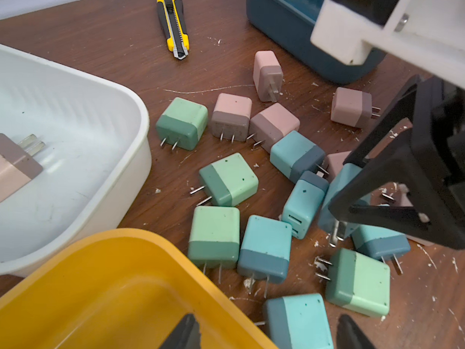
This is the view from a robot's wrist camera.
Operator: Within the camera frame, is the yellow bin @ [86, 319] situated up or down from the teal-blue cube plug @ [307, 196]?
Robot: down
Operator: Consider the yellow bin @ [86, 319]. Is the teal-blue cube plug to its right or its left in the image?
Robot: right
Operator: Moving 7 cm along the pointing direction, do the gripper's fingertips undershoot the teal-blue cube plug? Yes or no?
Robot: yes
